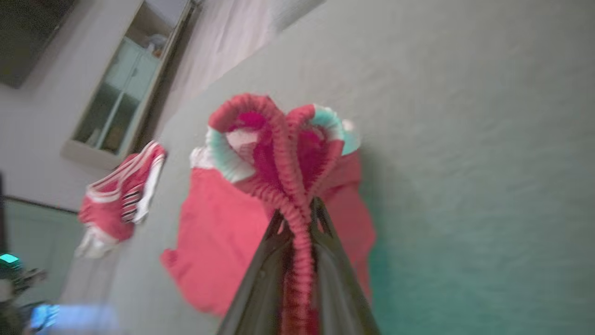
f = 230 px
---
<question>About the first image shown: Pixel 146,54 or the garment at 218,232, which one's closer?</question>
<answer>garment at 218,232</answer>
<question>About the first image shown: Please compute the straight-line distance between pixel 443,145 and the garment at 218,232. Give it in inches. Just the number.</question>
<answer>8.4</answer>
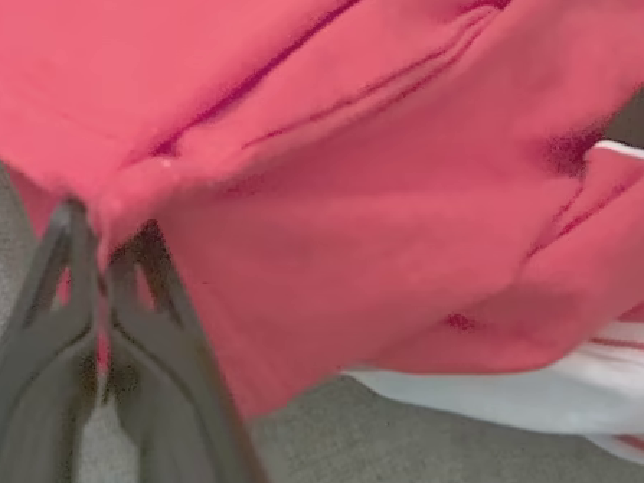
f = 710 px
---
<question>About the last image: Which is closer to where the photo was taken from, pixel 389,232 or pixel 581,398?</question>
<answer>pixel 389,232</answer>
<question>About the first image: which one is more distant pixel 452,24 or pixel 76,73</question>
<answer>pixel 76,73</answer>
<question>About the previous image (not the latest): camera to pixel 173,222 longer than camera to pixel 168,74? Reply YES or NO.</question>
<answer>NO</answer>
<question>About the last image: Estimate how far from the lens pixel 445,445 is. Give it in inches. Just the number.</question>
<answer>8.2</answer>
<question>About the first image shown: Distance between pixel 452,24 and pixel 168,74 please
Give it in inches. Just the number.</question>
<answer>116.0</answer>
